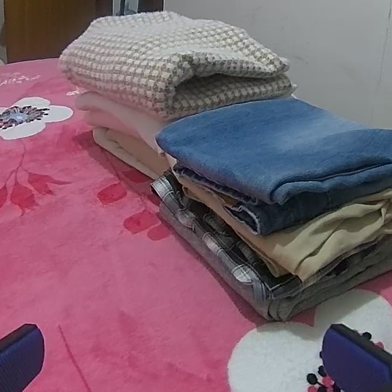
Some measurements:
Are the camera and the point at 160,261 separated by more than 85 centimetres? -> no
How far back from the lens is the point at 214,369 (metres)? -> 0.327 metres
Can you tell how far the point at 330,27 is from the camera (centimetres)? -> 135.9 centimetres
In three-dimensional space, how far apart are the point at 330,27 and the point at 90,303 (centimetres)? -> 131.4 centimetres
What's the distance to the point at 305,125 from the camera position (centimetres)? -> 47.6 centimetres
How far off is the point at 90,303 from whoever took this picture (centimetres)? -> 39.0 centimetres
